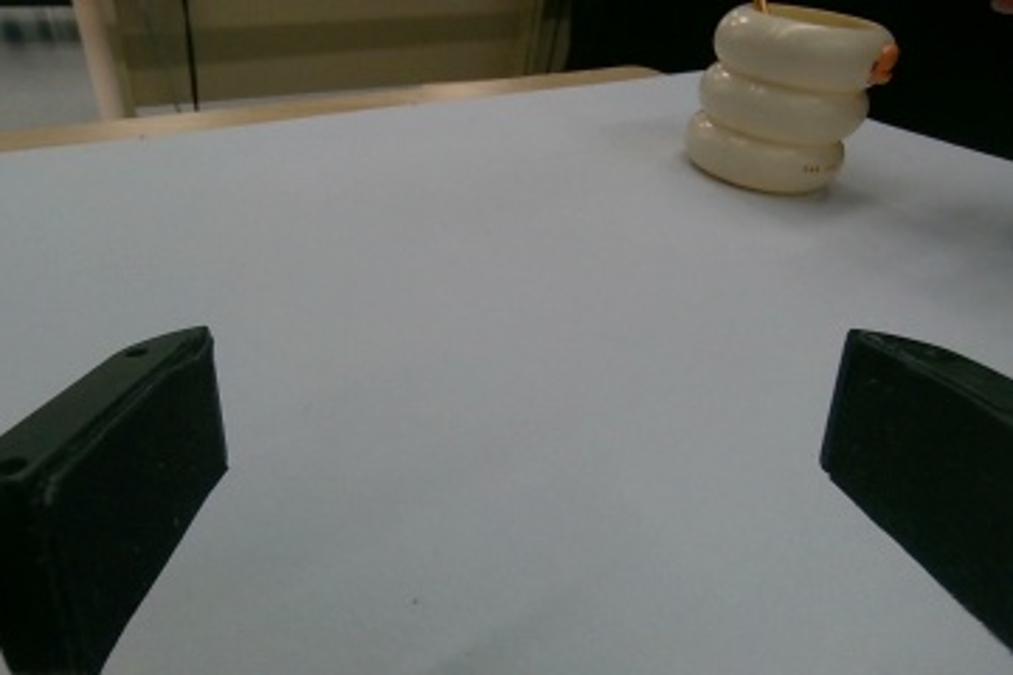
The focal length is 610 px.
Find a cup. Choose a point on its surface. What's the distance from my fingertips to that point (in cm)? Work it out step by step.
Where the fingertips would meet: pixel (513, 348), depth ≈ 11.2 cm
Cup: pixel (803, 57), depth ≈ 34.6 cm
Ahead = object depth - fingertip depth = 34.6 - 11.2 = 23.4 cm
Right of the fingertips ≈ 18.7 cm
Down from the fingertips ≈ -16.2 cm
Straight-line distance = √(ahead² + right² + down²) = √(23.4² + 18.7² + (-16.2)²) = 34.1 cm
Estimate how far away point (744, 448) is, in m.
0.210
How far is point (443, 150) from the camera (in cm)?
40.6
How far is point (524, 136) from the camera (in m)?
0.444
